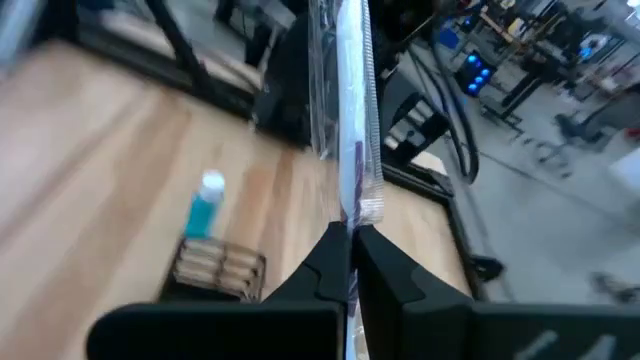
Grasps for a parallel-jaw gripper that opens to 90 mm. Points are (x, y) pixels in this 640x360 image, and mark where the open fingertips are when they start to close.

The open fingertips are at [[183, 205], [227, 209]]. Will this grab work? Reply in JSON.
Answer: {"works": true}

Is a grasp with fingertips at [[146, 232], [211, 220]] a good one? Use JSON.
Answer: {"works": false, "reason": "slips"}

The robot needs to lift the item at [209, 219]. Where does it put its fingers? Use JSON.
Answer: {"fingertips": [[174, 202], [235, 212]]}

